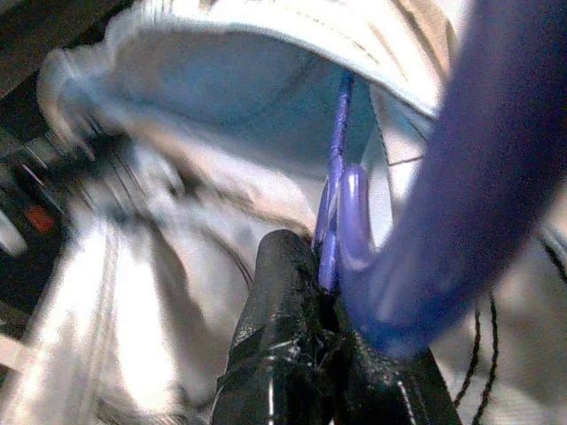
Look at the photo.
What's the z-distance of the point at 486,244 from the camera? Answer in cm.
Maybe 6.8 cm.

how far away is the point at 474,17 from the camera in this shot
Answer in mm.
Estimated at 76 mm.

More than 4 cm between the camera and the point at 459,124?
Yes

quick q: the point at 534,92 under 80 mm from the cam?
Yes

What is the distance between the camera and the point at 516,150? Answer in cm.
It's about 5.8 cm away.

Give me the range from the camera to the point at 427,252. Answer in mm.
Roughly 74 mm.

